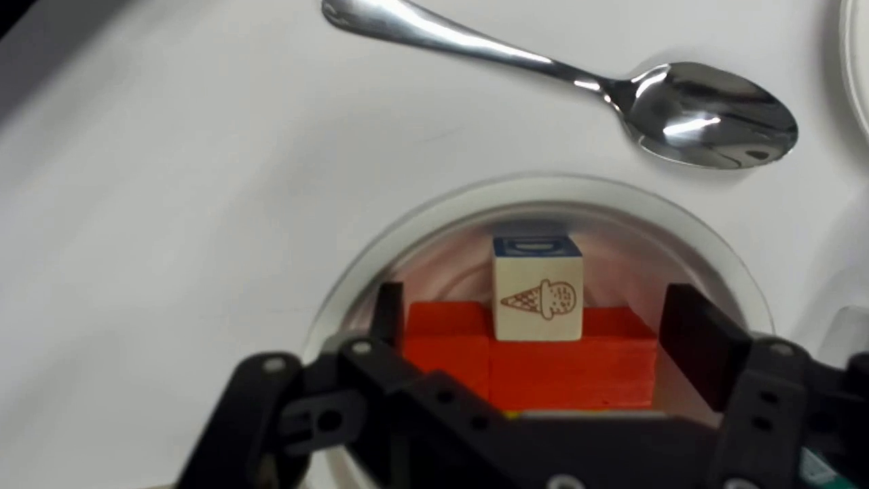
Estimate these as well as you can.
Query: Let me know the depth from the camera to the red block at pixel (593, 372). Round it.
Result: 0.17 m
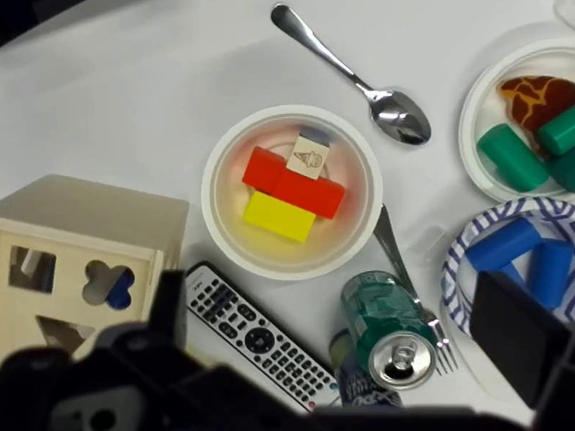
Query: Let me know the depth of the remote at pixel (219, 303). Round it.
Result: 0.54 m
